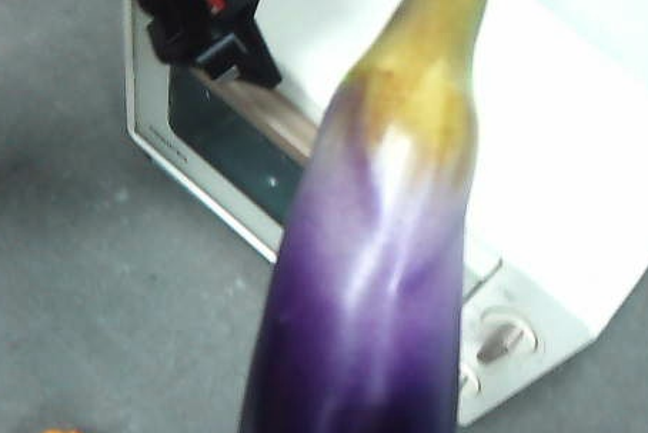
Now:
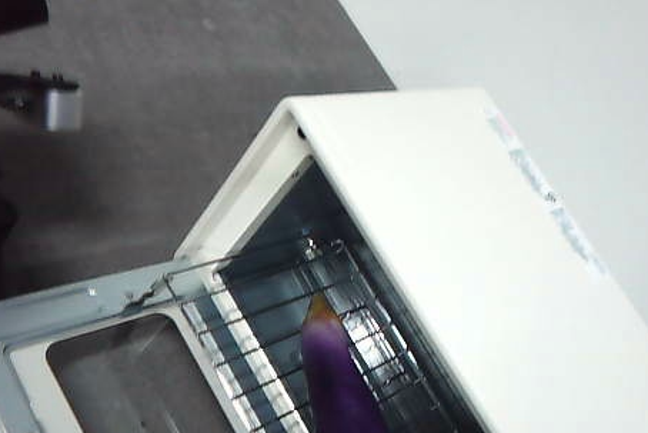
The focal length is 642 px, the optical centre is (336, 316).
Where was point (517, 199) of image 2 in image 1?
out of view
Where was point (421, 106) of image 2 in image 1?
out of view
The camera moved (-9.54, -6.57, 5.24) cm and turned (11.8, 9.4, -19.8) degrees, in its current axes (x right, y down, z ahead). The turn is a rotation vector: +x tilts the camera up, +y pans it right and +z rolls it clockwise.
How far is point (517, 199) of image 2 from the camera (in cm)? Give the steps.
Match in image 1: out of view, so can't triangulate
Depth by eye ≈ 43.4 cm
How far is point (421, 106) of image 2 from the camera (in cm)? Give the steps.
Match in image 1: out of view, so can't triangulate
Depth by eye ≈ 42.1 cm
